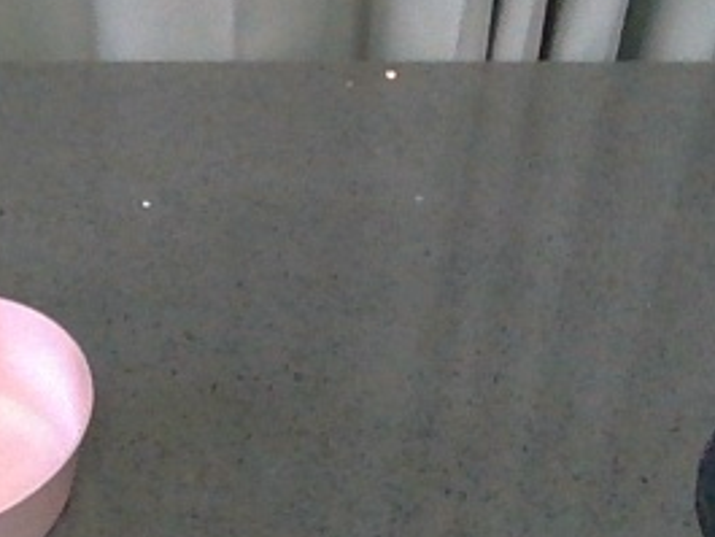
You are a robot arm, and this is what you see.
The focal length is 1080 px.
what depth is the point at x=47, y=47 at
0.698 metres.

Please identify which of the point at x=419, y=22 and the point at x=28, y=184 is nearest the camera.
The point at x=28, y=184.

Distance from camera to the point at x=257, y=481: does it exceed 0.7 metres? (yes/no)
No.

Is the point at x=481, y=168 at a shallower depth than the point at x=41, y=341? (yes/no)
No.

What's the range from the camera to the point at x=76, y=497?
0.390 metres.

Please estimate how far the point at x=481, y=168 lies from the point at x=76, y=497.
0.319 metres.

